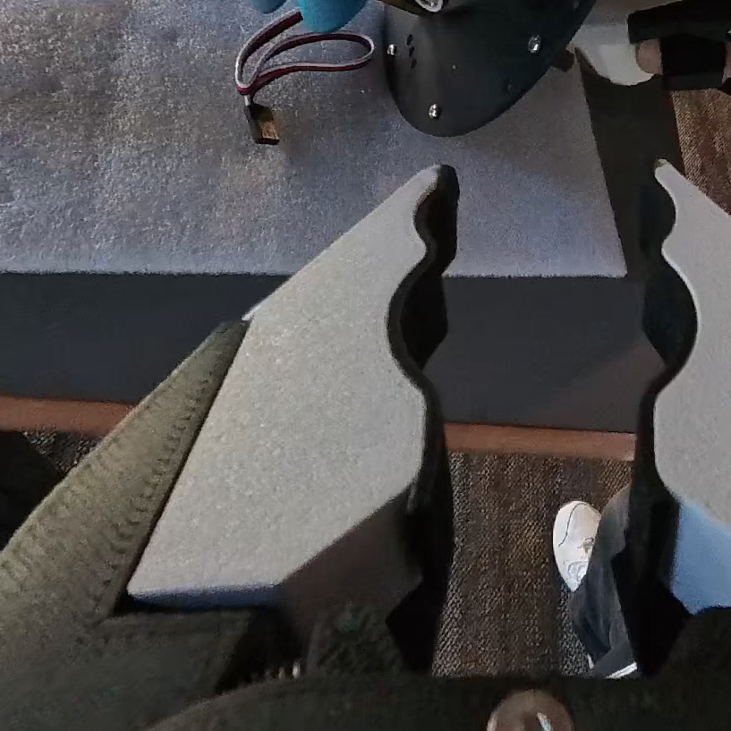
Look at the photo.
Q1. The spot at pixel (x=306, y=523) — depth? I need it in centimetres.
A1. The spot at pixel (x=306, y=523) sits about 7.6 centimeters away.

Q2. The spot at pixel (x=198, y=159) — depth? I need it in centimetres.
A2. The spot at pixel (x=198, y=159) sits about 24.5 centimeters away.

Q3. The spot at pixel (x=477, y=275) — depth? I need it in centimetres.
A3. The spot at pixel (x=477, y=275) sits about 24.0 centimeters away.

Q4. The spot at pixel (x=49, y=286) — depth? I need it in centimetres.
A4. The spot at pixel (x=49, y=286) sits about 22.8 centimeters away.

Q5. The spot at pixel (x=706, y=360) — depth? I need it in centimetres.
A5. The spot at pixel (x=706, y=360) sits about 8.0 centimeters away.

